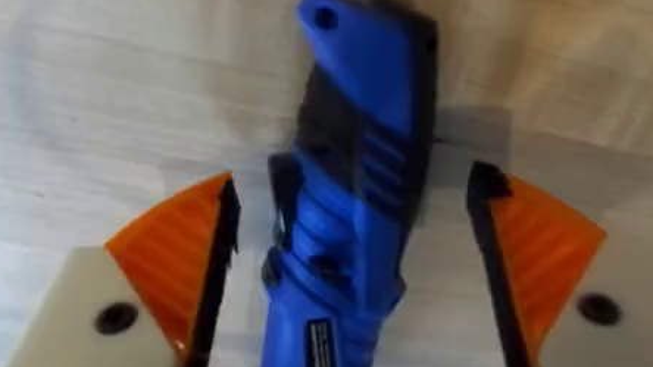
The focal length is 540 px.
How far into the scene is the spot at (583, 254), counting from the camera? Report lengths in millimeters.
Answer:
around 135 millimeters
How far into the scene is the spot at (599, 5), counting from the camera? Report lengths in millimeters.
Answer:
around 198 millimeters
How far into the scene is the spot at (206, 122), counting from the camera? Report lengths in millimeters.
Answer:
around 209 millimeters
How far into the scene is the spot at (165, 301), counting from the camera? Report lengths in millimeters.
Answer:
around 126 millimeters
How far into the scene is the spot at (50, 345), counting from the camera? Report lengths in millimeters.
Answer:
around 115 millimeters
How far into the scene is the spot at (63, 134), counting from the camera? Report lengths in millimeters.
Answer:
around 209 millimeters
